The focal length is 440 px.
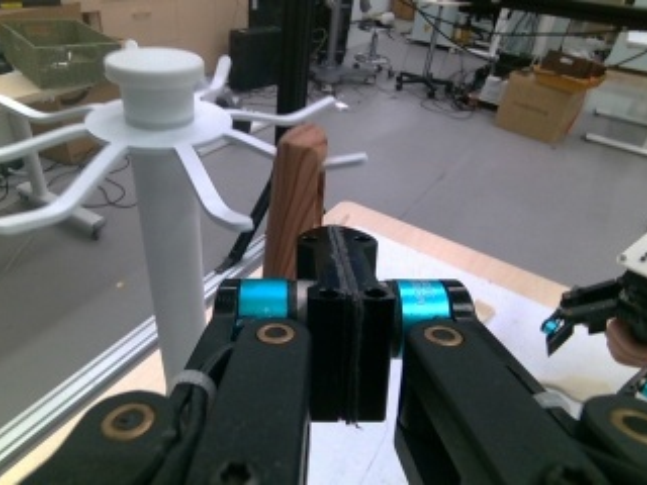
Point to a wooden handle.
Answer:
(296, 192)

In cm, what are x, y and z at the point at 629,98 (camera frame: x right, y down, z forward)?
(245.9, -116.7, 371.3)

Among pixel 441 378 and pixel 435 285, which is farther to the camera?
pixel 435 285

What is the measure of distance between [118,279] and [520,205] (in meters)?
1.946

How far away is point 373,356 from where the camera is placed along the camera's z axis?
0.279ft

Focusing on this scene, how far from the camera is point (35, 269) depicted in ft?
4.974

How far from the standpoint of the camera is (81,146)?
2.172 metres

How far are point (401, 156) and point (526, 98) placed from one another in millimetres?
1056

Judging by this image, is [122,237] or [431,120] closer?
[122,237]

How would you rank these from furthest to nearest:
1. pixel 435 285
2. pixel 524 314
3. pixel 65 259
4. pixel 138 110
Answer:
pixel 65 259
pixel 524 314
pixel 138 110
pixel 435 285

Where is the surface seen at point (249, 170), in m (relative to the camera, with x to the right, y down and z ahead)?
(-0.396, -0.382, 2.312)

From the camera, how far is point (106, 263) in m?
1.592

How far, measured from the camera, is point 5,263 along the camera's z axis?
1.520 metres

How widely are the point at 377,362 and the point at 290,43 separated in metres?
1.476

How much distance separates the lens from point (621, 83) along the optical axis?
3.758 m

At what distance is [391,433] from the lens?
1.660ft

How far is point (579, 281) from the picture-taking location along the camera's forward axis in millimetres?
1860

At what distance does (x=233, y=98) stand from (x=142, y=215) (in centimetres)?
274.1
